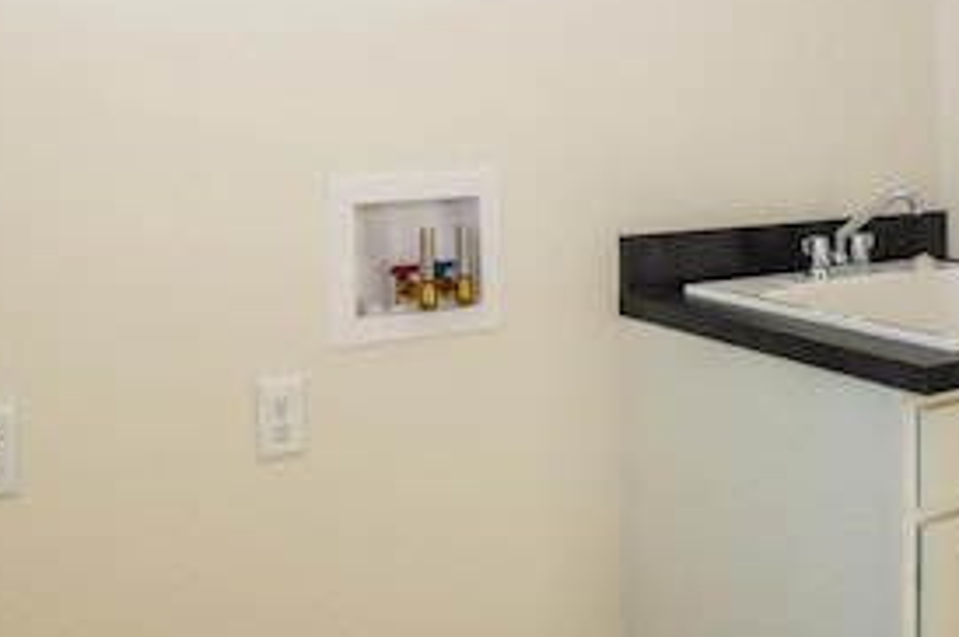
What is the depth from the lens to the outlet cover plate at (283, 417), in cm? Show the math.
Opposite edges: (281, 375), (280, 459)
Real size across the view ≈ 11.7 cm
Apparent size = sqrt((281 - 280)^2 + (459 - 375)^2) = 84 px
Focal length ≈ 1190 px
Distance from the camera = focal length * real size / apparent size = 1190 * 11.7 / 84 = 165.8 cm
